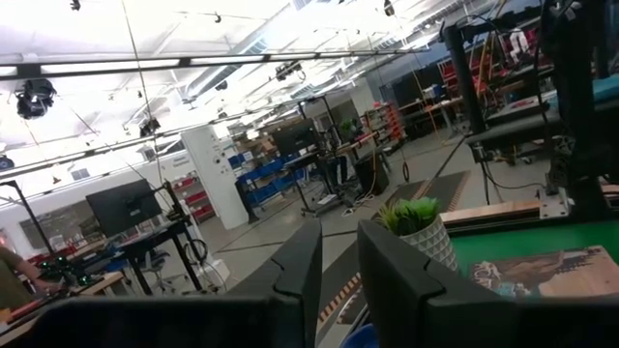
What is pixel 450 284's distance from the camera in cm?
6.3

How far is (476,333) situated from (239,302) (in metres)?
0.032

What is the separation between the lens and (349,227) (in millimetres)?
4100

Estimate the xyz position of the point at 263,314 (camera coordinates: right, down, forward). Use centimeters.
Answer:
(-0.5, 1.5, 3.5)

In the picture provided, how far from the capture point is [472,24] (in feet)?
3.320

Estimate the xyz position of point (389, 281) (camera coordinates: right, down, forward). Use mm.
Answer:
(18, 25, 73)

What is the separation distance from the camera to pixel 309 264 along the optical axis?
0.072 meters

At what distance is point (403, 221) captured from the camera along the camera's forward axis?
738 millimetres

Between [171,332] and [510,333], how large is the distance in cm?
4.0

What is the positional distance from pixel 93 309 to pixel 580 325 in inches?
2.20

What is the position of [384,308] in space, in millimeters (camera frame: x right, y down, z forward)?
(18, 33, 77)

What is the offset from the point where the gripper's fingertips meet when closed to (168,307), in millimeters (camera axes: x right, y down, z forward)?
(-26, -4, -74)

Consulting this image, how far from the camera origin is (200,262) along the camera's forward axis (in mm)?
3839

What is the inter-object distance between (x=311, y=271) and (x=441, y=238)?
739mm

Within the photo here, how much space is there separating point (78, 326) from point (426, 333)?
53 mm

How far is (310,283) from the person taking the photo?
6.5 cm

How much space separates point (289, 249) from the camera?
0.080m

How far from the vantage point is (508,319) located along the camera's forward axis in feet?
0.120
